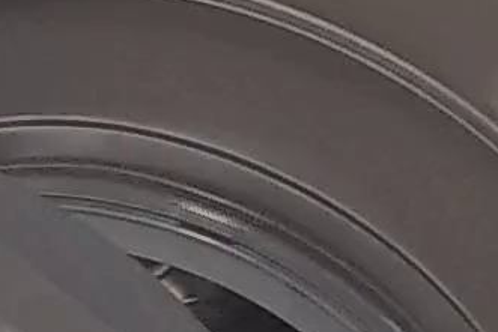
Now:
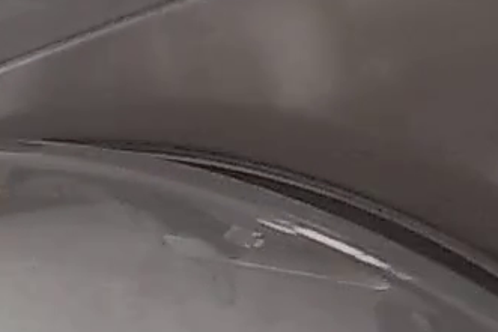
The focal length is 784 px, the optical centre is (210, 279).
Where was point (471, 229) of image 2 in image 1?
[399, 44]
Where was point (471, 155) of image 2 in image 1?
out of view
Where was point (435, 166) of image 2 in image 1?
out of view
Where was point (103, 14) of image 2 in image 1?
out of view
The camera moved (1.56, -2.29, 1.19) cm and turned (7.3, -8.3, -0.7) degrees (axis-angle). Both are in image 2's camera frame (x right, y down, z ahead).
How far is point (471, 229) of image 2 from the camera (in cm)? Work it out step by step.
Same point in image 1: (399, 44)
Lens distortion: too large to triangulate
Depth by eye ≈ 17.8 cm
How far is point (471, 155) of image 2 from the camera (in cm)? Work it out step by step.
Same point in image 1: out of view, so can't triangulate
Depth by eye ≈ 17.2 cm
